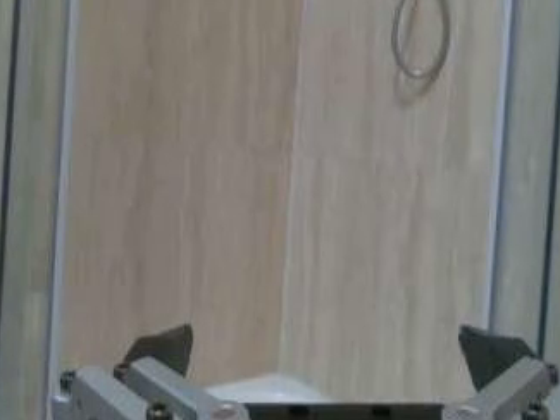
- Is it more than 0.8 m from the camera to the point at <281, 7>? (Y/N)
= Y
- I need to know: is the point at <66, 12> nearer the camera than the point at <145, 52> is? (Y/N)
= Y
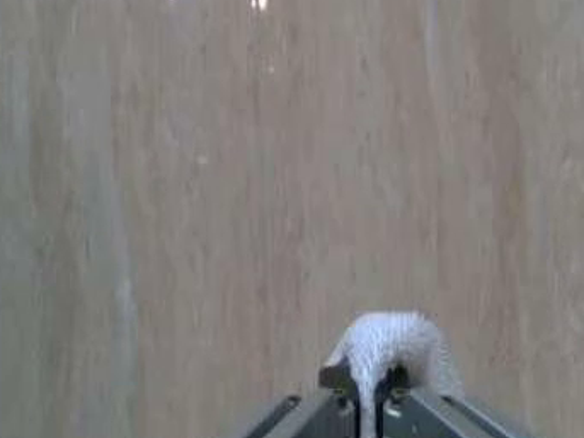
- Is it more than 0.2 m from the camera to the point at <581, 290>? (Y/N)
= Y
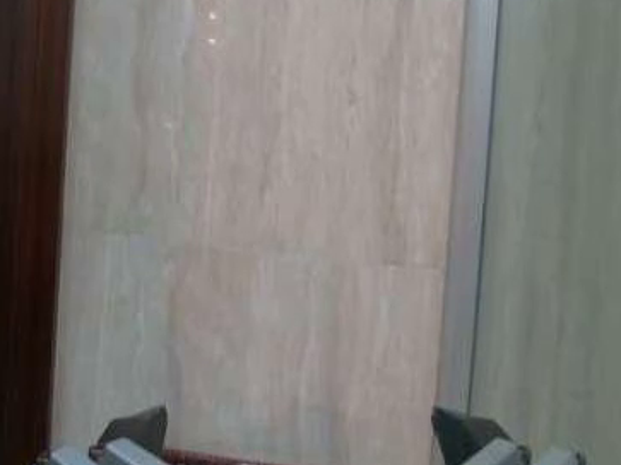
- Is it more than 1 m from the camera to the point at <218, 127>? (Y/N)
= N
